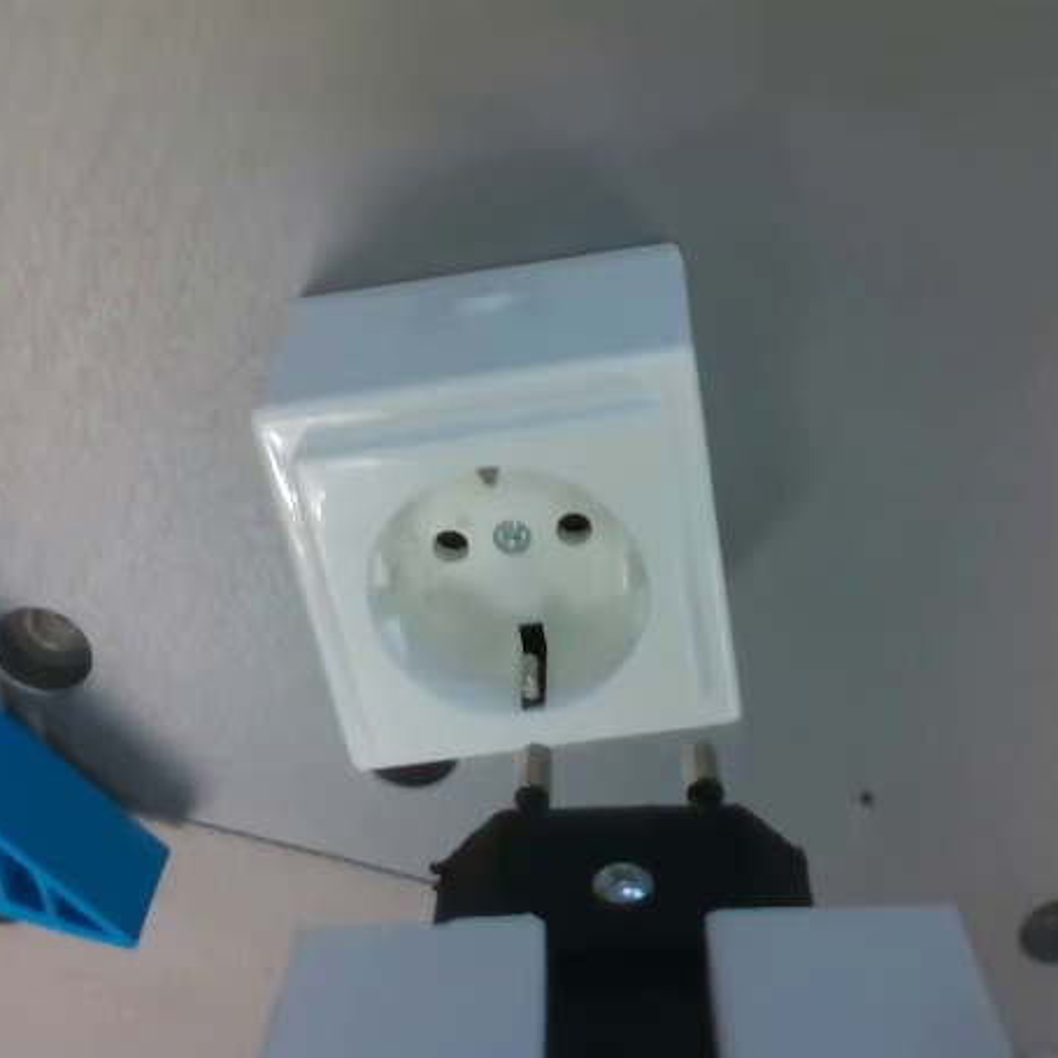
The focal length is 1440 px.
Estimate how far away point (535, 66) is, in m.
0.211
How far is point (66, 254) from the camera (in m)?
0.225
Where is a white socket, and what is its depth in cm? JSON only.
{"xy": [484, 440], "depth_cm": 18.8}
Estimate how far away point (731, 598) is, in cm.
25.5
